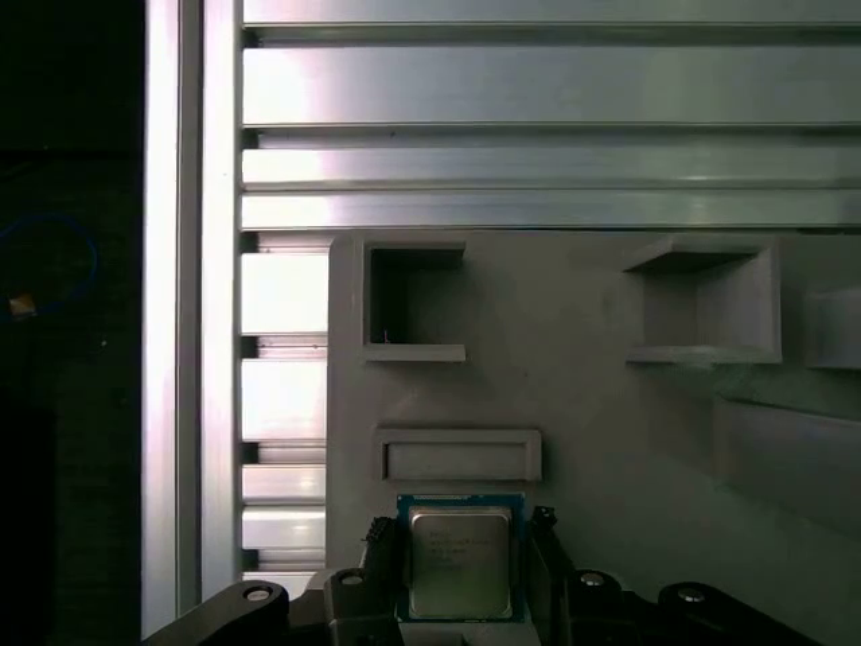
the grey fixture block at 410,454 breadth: 1.7 cm.
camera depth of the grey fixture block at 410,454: 18.5 cm.
